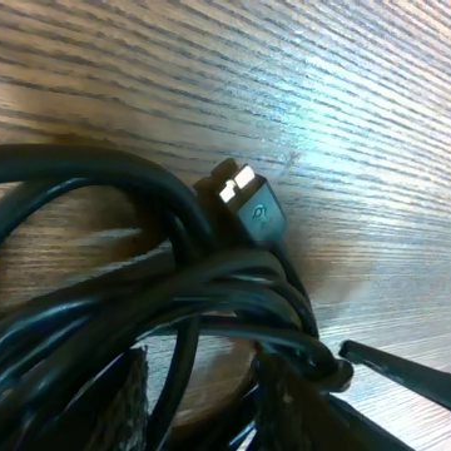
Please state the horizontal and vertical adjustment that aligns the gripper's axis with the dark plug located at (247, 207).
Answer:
The sideways and vertical offset from the gripper's axis to the dark plug located at (247, 207) is 1 centimeter right and 3 centimeters up.
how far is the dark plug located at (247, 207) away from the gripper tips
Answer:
Around 4 centimeters to the dark plug located at (247, 207).
